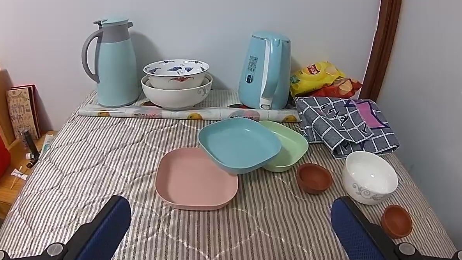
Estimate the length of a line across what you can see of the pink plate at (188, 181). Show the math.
Real size ≈ 14.6 cm
Edge pixels: (156, 179), (237, 179)
Size in the image = 237 − 156 = 81 px
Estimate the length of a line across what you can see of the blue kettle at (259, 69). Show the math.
Real size ≈ 12.9 cm
Edge pixels: (242, 68), (289, 72)
Size in the image = √((289 − 242)² + (72 − 68)²) = 47 px
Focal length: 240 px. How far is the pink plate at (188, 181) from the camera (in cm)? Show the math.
Distance = focal length × real size ÷ size in the image = 240 × 14.6 ÷ 81 = 43.3 cm
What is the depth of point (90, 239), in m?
0.071
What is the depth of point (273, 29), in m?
0.686
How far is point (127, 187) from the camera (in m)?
0.406
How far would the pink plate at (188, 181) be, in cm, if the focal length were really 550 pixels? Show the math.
Distance = focal length × real size ÷ size in the image = 550 × 14.6 ÷ 81 = 99.1 cm
